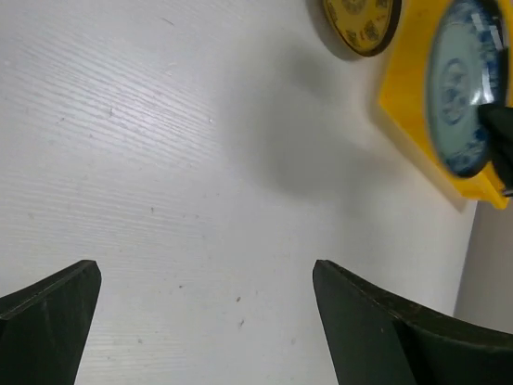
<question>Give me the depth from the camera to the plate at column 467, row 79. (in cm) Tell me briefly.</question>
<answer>Close to 30.5 cm.</answer>
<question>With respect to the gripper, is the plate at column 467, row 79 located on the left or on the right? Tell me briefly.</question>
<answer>right</answer>
